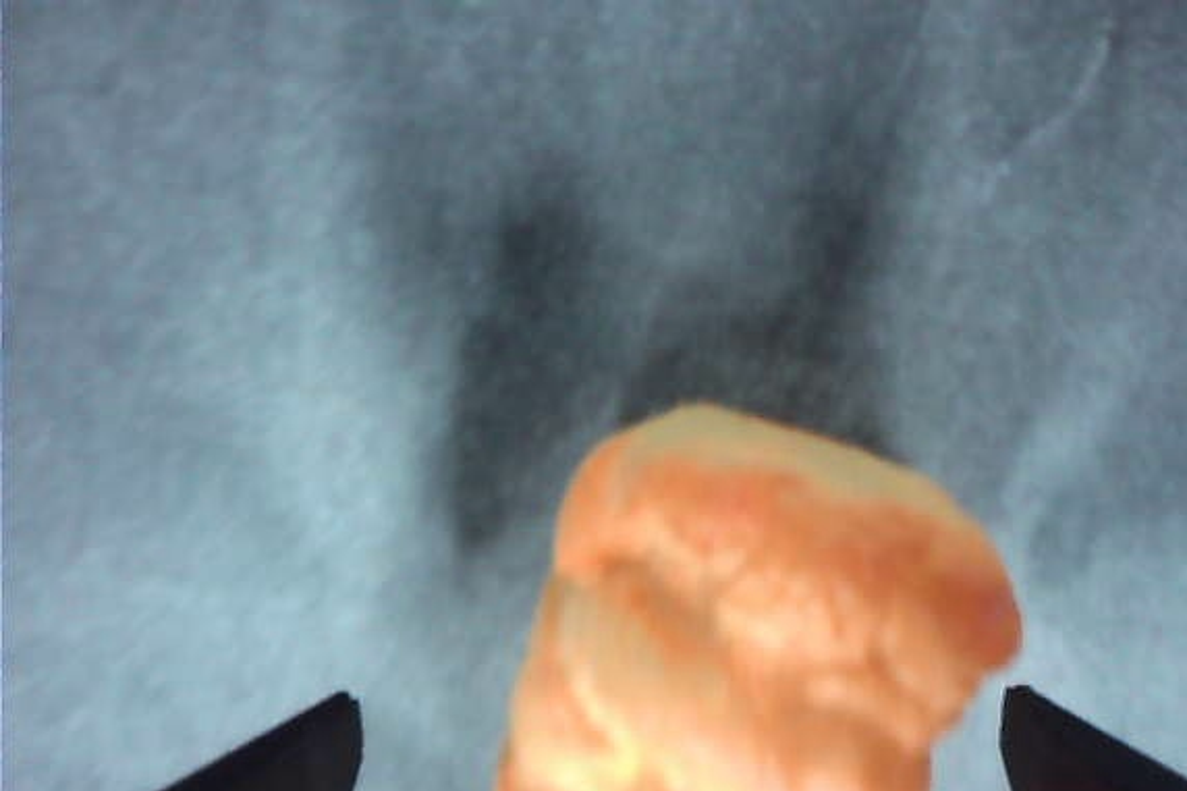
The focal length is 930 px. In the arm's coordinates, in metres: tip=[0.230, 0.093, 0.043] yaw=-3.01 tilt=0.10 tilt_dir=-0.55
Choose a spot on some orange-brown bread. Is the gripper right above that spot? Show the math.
Orange-brown bread: at (748, 688)
Going straight down, the gripper lands at: (688, 720)
Offset right in the image ≈ 0.008 m
Offset up in the image ≈ 0.013 m
Image right, in the arm's axes = (cos(yaw), sin(yaw)) = (cos(-3.01), sin(-3.01)) = (-0.991, -0.131)
Image up, in the arm's axes = (-sin(yaw), cos(yaw)) = (0.131, -0.991)
Move = offset right × image right + offset up × image up = 0.008 × (-0.991, -0.131) + 0.013 × (0.131, -0.991) = (-0.006, -0.014) m
Target = tip + move = (0.230, 0.093) + (-0.006, -0.014) = (0.224, 0.079) m
Length of the move = √((-0.006)² + (-0.014)²) = 0.015 m
Lined up (within 0.02 m)? 0.015 < 0.02, so yes
